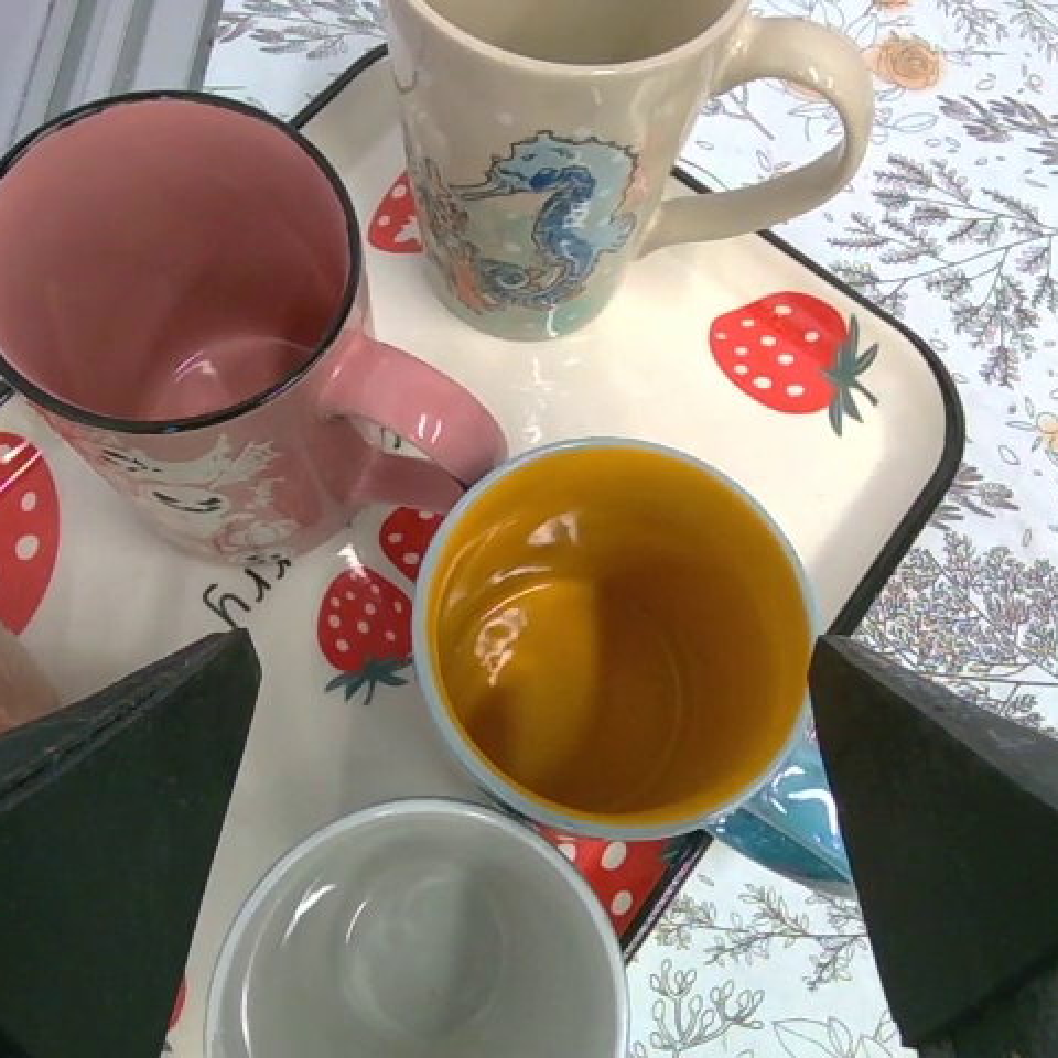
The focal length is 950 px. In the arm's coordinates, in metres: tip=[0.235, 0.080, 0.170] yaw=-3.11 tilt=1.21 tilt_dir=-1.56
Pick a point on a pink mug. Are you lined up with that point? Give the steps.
Pink mug: at (164, 298)
Spot straight below the gripper: (496, 759)
Offset right in the picture ~ -0.101 m
Offset up in the picture ~ 0.124 m
Picture right, in the arm's axes = (cos(yaw), sin(yaw)) = (cos(-3.11), sin(-3.11)) = (-1.000, -0.032)
Picture up, in the arm's axes = (-sin(yaw), cos(yaw)) = (0.032, -1.000)
Move = offset right * picture right + offset up * picture up = -0.101 * (-1.000, -0.032) + 0.124 * (0.032, -1.000) = (0.105, -0.121) m
Target = tip + move = (0.235, 0.080) + (0.105, -0.121) = (0.340, -0.041) m
Distance to move = sqrt(0.105**2 + (-0.121)**2) = 0.160 m
Lined up (within 0.02 m)? 0.160 >= 0.02, so no
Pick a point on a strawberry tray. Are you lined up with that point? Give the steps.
Strawberry tray: at (664, 375)
Spot straight below the gripper: (496, 759)
Offset right in the picture ~ 0.057 m
Offset up in the picture ~ 0.137 m
Picture right, in the arm's axes = (cos(yaw), sin(yaw)) = (cos(-3.11), sin(-3.11)) = (-1.000, -0.032)
Picture up, in the arm's axes = (-sin(yaw), cos(yaw)) = (0.032, -1.000)
Move = offset right * picture right + offset up * picture up = 0.057 * (-1.000, -0.032) + 0.137 * (0.032, -1.000) = (-0.053, -0.139) m
Target = tip + move = (0.235, 0.080) + (-0.053, -0.139) = (0.182, -0.059) m
Distance to move = sqrt((-0.053)**2 + (-0.139)**2) = 0.149 m
Lined up (within 0.02 m)? 0.149 >= 0.02, so no
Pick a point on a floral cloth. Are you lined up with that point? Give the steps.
Floral cloth: at (1008, 230)
Spot straight below the gripper: (496, 759)
Offset right in the picture ~ 0.202 m
Offset up in the picture ~ 0.213 m
Picture right, in the arm's axes = (cos(yaw), sin(yaw)) = (cos(-3.11), sin(-3.11)) = (-1.000, -0.032)
Picture up, in the arm's axes = (-sin(yaw), cos(yaw)) = (0.032, -1.000)
Move = offset right * picture right + offset up * picture up = 0.202 * (-1.000, -0.032) + 0.213 * (0.032, -1.000) = (-0.195, -0.219) m
Target = tip + move = (0.235, 0.080) + (-0.195, -0.219) = (0.040, -0.139) m
Distance to move = sqrt((-0.195)**2 + (-0.219)**2) = 0.293 m
Lined up (within 0.02 m)? 0.293 >= 0.02, so no
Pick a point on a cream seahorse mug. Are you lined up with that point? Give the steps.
Cream seahorse mug: at (554, 89)
Spot straight below the gripper: (496, 759)
Offset right in the picture ~ 0.005 m
Offset up in the picture ~ 0.133 m
Picture right, in the arm's axes = (cos(yaw), sin(yaw)) = (cos(-3.11), sin(-3.11)) = (-1.000, -0.032)
Picture up, in the arm's axes = (-sin(yaw), cos(yaw)) = (0.032, -1.000)
Move = offset right * picture right + offset up * picture up = 0.005 * (-1.000, -0.032) + 0.133 * (0.032, -1.000) = (-0.001, -0.133) m
Target = tip + move = (0.235, 0.080) + (-0.001, -0.133) = (0.234, -0.053) m
Distance to move = sqrt((-0.001)**2 + (-0.133)**2) = 0.133 m
Lined up (within 0.02 m)? 0.133 >= 0.02, so no
